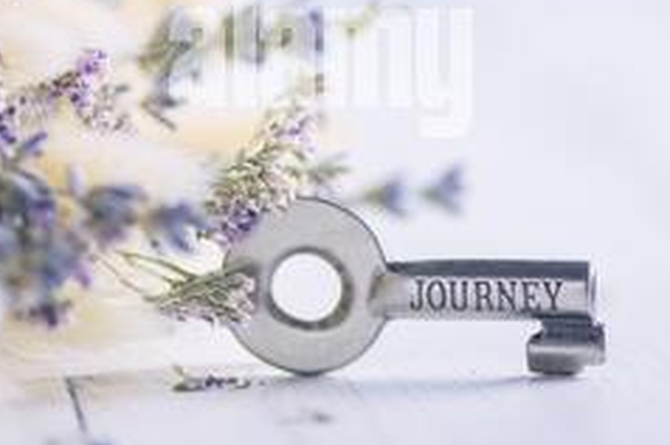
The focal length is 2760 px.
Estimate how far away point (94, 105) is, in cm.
29.2
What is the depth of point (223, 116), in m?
0.308
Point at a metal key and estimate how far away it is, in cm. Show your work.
Location: (403, 294)
Edges: (226, 268), (601, 325)
Apparent size = √((601 − 226)² + (325 − 268)²) = 379 px
Physical size ≈ 4.1 cm
Distance = focal length × physical size ÷ apparent size = 2760 × 4.1 ÷ 379 = 29.9 cm
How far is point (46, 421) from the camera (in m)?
0.284
